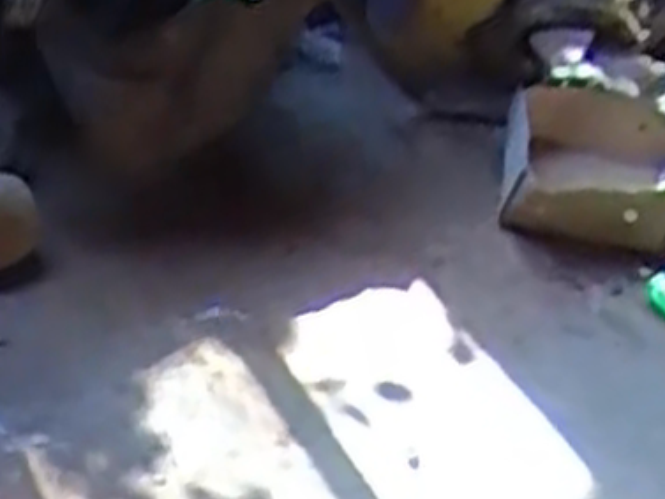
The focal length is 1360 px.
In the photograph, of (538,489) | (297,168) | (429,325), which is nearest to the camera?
(538,489)

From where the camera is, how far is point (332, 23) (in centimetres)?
151.5

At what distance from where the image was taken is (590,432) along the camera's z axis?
1.119 m

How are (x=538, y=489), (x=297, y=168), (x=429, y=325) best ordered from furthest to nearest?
(x=297, y=168) → (x=429, y=325) → (x=538, y=489)

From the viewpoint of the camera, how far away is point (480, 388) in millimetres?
1145

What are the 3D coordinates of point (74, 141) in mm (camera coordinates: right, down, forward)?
(-238, -100, 1250)

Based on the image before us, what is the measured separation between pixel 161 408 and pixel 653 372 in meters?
0.425

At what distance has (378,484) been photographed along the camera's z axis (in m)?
1.071

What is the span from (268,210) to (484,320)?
0.237 meters

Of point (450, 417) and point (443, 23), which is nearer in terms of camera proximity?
point (450, 417)

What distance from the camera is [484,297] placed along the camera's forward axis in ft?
4.095

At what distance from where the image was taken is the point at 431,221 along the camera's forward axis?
1.312 m

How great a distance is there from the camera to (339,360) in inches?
45.12

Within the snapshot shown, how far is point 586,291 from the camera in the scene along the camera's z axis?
1.263 m

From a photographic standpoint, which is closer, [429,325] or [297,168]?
[429,325]

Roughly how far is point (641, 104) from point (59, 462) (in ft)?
2.411

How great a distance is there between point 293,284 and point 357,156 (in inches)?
8.66

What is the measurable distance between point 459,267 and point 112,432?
0.392 metres

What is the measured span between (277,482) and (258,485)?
1.7 cm

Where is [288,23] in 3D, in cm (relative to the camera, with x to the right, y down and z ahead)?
(-4.2, -20.7, 127.6)

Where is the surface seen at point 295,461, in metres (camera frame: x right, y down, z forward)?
(-0.029, 0.167, 1.070)

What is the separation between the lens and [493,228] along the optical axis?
1.319 meters
